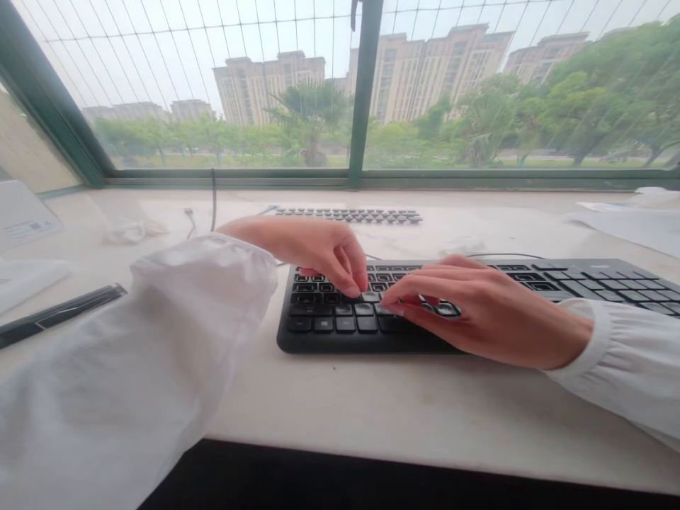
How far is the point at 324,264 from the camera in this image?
19.4cm

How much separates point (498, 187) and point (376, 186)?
1.247 ft

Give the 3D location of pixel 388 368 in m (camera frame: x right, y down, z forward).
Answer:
(0.036, 0.115, 0.174)

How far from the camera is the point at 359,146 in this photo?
24.48 inches

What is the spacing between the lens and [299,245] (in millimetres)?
177

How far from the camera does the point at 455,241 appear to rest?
356 millimetres

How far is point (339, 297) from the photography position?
0.745 ft

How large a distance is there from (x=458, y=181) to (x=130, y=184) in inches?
47.41

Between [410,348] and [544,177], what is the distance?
2.916 ft

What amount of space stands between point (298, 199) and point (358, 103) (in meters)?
0.344

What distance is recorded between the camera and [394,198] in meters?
0.666

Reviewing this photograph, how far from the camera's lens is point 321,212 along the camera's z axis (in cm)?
50.2

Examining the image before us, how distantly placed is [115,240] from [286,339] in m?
0.389

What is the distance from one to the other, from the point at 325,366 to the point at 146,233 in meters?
0.415

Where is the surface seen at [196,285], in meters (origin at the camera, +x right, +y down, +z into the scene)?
(-0.082, 0.023, 0.116)

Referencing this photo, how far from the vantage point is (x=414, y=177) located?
72.9 centimetres

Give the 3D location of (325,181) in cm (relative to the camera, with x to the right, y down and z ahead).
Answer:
(-5.3, -32.4, 72.5)

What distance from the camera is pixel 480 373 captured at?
17.8 centimetres
